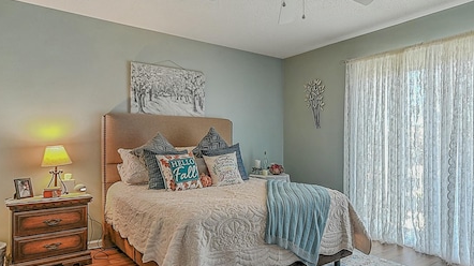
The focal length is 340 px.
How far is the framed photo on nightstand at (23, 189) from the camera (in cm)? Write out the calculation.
Edges: (23, 177), (23, 198)
Actual span ≈ 20.3 cm
Apparent span = 198 − 177 = 21 px
Depth = focal length × actual span ÷ apparent span = 340 × 20.3 ÷ 21 = 328.7 cm
